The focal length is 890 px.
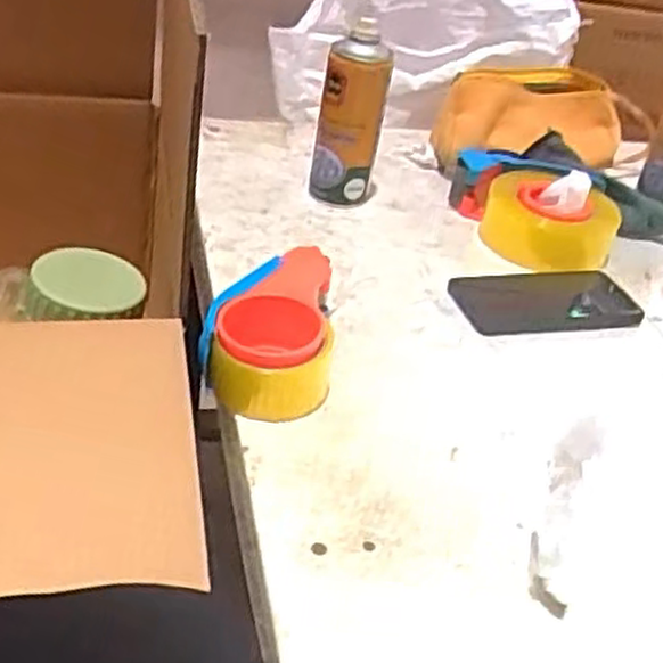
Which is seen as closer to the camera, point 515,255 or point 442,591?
point 442,591

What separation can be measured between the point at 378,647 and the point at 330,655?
0.097 ft

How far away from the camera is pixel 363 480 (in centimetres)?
60.4

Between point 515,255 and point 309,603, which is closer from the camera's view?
point 309,603

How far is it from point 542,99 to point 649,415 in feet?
1.61

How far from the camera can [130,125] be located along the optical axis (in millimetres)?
997

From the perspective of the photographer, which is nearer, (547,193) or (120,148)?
(547,193)

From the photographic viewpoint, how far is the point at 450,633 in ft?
1.74

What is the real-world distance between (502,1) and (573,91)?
22.4 centimetres

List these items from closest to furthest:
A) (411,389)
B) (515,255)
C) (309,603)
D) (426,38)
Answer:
(309,603)
(411,389)
(515,255)
(426,38)

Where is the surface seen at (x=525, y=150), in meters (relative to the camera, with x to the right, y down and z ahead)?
(0.217, -0.202, 1.003)

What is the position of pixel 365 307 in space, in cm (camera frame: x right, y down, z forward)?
(2.9, -2.2, 79.3)

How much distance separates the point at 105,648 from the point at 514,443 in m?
0.33

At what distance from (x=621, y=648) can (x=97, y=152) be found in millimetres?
742

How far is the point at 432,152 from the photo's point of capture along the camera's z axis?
1040mm

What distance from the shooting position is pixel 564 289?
849 mm

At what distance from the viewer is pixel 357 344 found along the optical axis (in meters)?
0.75

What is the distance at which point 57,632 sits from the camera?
0.46m

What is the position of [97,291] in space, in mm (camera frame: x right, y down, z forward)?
(-187, -32, 702)

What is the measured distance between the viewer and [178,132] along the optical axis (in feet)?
3.21

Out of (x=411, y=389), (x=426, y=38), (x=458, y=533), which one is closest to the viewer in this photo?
(x=458, y=533)

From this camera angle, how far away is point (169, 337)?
2.050ft

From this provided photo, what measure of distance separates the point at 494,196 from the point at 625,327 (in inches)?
7.29
